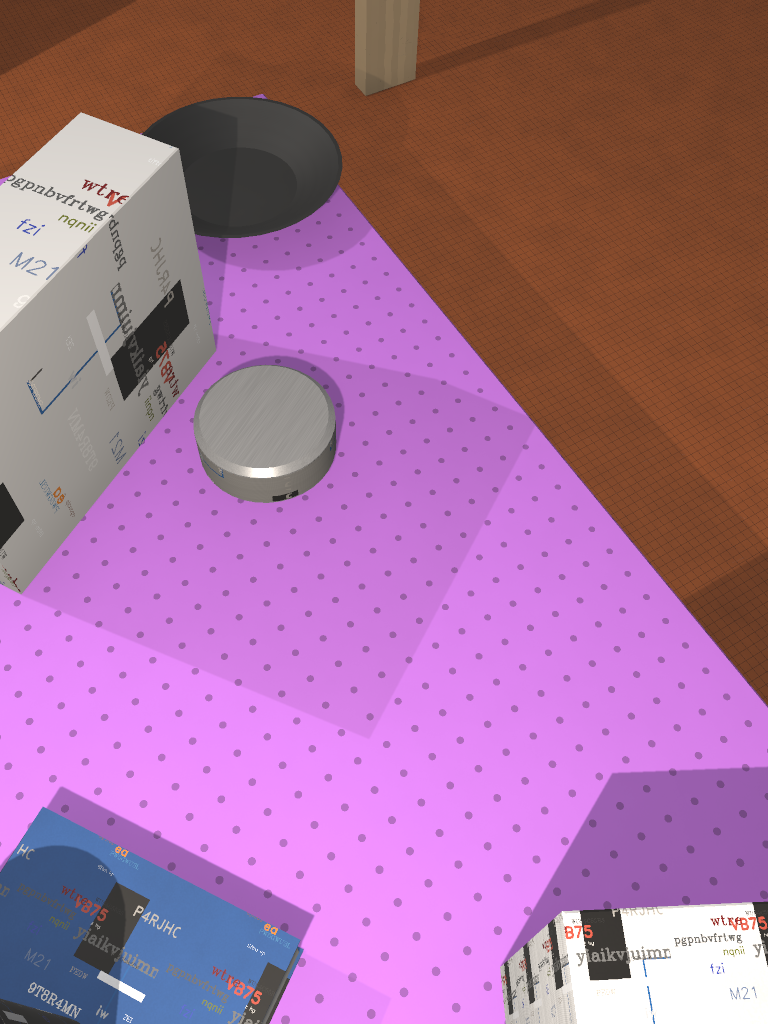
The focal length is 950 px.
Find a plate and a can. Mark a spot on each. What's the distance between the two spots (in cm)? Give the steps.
Plate: at (250, 164), depth ≈ 73.3 cm
Can: at (265, 433), depth ≈ 56.0 cm
Gap in the image plane ≈ 22.4 cm
Depth gap = 73.3 - 56.0 = 17.3 cm
Straight-line distance = √(gap in the image plane² + depth gap²) = √(22.4² + 17.3²) = 28.3 cm
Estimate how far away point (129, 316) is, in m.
0.524
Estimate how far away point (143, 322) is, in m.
0.540
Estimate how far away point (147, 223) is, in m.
0.504
